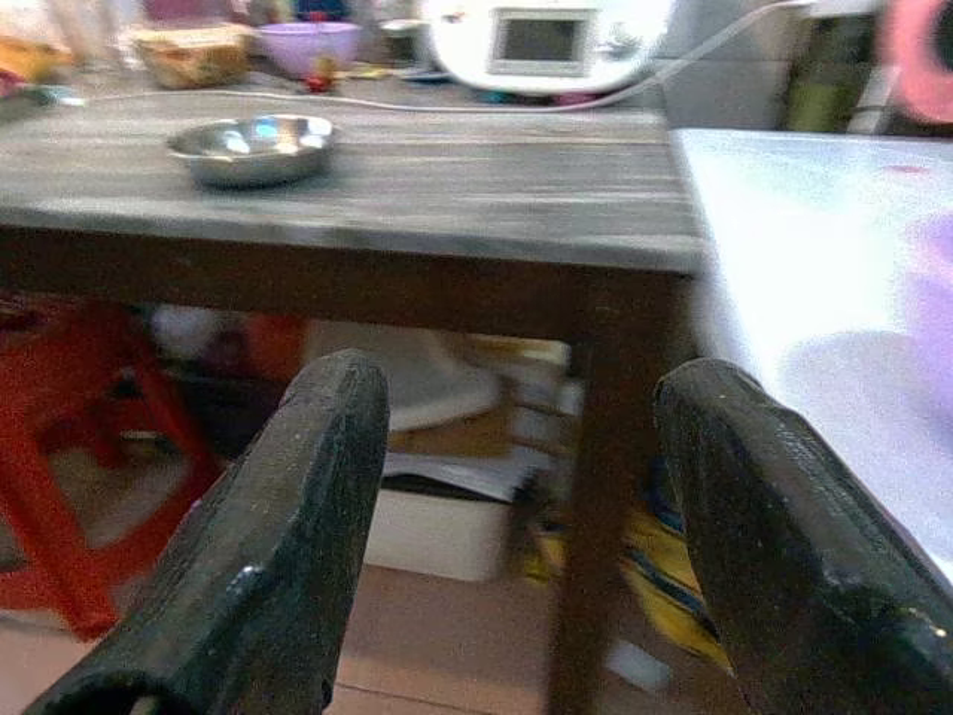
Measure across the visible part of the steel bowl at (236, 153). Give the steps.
Actual size ≈ 11.1 cm
Opposite edges: (182, 160), (333, 142)
Apparent size = √((333 − 182)² + (160 − 142)²) = 152 px
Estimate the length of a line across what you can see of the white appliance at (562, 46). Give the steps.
Actual size ≈ 25.2 cm
Opposite edges: (432, 46), (655, 46)
Apparent size = 655 − 432 = 223 px
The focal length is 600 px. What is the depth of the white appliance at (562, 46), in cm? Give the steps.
Depth = focal length × actual size ÷ apparent size = 600 × 25.2 ÷ 223 = 67.8 cm
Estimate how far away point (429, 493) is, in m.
0.83
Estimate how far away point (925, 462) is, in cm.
19.5
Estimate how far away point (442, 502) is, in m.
0.83
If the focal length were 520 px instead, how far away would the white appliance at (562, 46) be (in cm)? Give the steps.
Depth = focal length × actual size ÷ apparent size = 520 × 25.2 ÷ 223 = 58.8 cm
